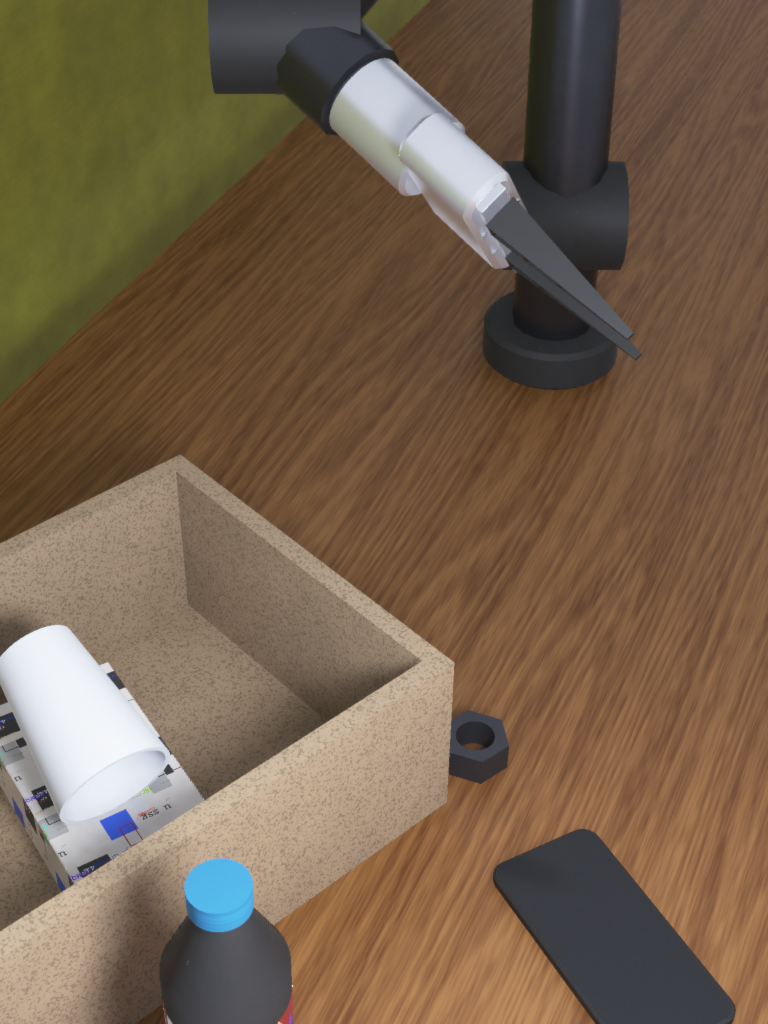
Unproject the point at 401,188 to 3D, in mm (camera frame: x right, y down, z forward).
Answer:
(11, -200, 1001)

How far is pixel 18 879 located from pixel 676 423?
643 mm

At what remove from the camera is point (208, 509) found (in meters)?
1.04

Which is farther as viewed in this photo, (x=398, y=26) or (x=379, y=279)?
(x=398, y=26)

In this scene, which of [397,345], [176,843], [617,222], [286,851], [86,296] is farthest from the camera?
[86,296]

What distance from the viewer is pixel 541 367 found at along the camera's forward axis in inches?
52.07

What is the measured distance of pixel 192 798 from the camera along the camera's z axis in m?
0.94

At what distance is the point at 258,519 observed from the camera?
101.7cm

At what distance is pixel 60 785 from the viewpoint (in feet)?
2.90

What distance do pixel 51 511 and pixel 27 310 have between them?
35.1cm

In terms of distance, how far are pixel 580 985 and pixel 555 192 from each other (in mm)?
626

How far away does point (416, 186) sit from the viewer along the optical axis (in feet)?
3.32

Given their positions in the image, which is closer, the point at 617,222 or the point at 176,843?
the point at 176,843

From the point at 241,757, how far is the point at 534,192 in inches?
20.05

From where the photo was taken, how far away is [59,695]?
2.948 ft

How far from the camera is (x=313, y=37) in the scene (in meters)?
1.00

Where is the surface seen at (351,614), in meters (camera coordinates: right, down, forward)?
(-0.019, 0.061, 0.960)

